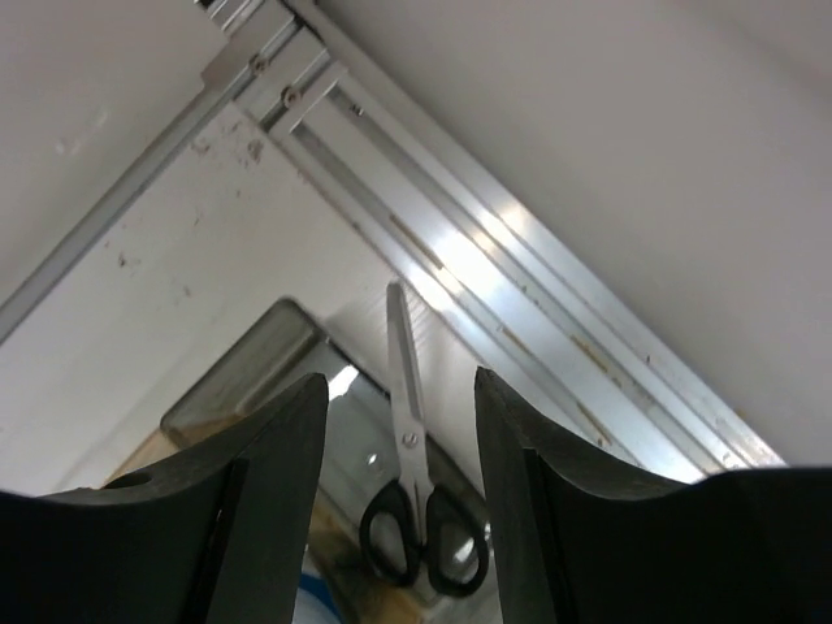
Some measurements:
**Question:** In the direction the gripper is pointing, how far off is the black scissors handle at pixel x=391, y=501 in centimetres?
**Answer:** 0.8 cm

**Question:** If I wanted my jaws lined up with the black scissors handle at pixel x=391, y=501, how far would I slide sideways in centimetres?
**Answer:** left by 0.7 cm

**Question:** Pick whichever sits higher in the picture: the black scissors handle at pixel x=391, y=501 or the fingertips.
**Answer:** the fingertips

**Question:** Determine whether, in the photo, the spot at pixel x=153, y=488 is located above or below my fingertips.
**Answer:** below

